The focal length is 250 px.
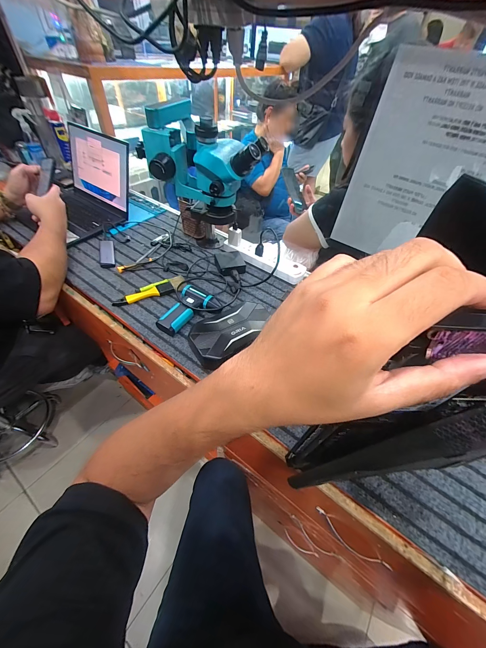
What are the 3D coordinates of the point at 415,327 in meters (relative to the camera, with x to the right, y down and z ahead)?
(0.074, 0.001, 0.108)

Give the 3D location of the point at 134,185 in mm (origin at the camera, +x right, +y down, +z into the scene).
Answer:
(-515, -657, 1189)

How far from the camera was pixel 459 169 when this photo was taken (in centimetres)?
42.8

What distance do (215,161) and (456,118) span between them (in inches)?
16.49

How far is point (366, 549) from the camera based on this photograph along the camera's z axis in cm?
42.9

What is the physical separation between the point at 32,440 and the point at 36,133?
4.026 ft

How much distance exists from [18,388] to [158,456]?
2.784 ft

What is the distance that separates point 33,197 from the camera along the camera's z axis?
2.236ft

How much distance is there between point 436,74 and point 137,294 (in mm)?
687

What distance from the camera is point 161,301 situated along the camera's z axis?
0.63 meters

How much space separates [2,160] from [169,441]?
1.47 m

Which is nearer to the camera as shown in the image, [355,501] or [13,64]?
[355,501]

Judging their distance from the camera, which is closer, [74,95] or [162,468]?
[162,468]

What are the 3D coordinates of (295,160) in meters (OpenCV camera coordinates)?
(0.406, -1.262, 1.935)

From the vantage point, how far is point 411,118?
0.43 meters

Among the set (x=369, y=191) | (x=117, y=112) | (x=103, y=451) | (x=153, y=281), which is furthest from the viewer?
(x=117, y=112)

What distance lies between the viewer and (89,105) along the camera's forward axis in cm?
94.5

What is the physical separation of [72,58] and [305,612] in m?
2.17

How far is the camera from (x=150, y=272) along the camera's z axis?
70.9cm

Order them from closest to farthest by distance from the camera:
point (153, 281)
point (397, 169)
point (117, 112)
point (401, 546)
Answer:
point (401, 546)
point (397, 169)
point (153, 281)
point (117, 112)

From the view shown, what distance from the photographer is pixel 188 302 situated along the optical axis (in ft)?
1.95

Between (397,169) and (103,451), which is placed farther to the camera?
(397,169)

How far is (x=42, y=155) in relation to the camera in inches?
40.70
